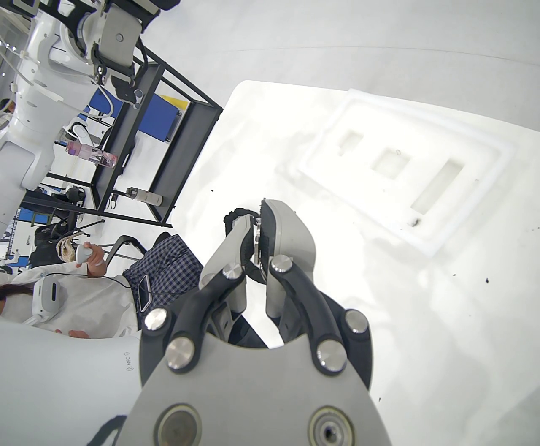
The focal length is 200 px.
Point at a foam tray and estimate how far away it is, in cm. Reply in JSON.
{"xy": [422, 169], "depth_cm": 33.1}
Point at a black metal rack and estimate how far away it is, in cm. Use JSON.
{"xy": [183, 148], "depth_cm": 125.8}
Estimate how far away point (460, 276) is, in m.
0.296
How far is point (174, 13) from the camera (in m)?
3.213
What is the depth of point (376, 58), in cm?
105.1
